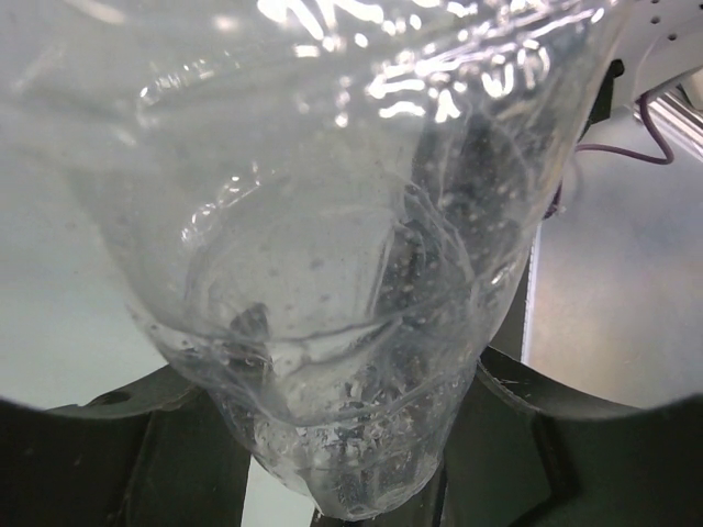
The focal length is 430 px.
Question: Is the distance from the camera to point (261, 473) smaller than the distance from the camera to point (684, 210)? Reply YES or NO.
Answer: YES

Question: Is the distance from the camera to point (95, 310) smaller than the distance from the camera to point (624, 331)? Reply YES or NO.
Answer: YES

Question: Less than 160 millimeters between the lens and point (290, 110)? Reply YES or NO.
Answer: NO

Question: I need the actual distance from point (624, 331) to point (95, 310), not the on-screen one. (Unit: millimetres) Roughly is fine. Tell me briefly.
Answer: Around 503 millimeters, point to point.

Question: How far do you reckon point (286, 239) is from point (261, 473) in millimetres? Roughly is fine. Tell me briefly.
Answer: Roughly 157 millimeters in a straight line.

